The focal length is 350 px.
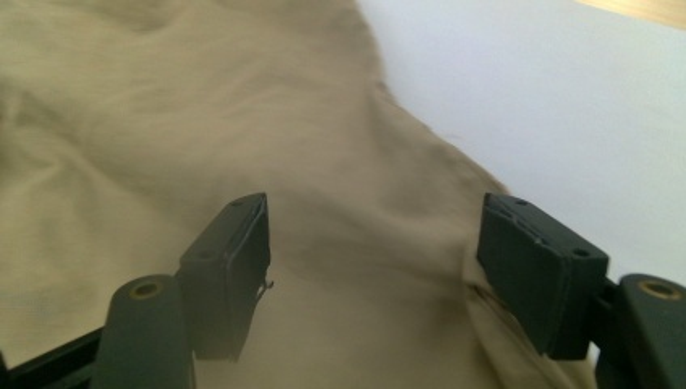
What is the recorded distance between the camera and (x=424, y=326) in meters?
0.115

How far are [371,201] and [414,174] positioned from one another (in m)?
0.027

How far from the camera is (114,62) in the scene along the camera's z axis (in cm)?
19.1

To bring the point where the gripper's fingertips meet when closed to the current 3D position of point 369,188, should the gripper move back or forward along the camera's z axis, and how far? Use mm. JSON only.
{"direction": "forward", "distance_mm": 43}

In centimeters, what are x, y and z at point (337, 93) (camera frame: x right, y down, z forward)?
(-0.3, -5.6, 19.5)

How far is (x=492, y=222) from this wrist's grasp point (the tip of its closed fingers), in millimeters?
37

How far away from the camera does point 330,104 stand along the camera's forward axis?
190 mm

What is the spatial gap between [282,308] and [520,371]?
75mm

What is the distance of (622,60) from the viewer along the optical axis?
0.240 meters

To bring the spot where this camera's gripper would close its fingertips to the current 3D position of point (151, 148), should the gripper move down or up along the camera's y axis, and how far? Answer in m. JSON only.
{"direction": "up", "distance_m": 0.028}

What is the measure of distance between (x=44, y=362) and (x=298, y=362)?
0.217 ft

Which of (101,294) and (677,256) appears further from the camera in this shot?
(677,256)

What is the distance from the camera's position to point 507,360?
10.1cm

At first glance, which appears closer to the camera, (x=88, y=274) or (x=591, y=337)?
(x=591, y=337)

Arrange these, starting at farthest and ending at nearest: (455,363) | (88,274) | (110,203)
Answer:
(110,203), (88,274), (455,363)

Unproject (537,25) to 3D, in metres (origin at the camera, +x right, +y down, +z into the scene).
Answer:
(0.147, -0.127, 0.263)

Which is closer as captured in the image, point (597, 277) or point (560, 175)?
point (597, 277)

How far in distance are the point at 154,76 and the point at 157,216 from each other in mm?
87

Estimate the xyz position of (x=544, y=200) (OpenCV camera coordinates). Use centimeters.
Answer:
(10.4, 0.3, 18.0)

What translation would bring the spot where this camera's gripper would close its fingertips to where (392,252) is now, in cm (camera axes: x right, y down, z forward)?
(1.0, 1.5, 2.1)

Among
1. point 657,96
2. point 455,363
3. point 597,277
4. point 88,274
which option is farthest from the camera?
point 657,96

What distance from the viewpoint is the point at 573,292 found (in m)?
0.068

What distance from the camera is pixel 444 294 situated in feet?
0.408

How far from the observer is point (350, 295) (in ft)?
0.409

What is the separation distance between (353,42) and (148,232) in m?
0.157

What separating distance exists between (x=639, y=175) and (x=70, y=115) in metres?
0.295

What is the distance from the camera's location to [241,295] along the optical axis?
75 millimetres
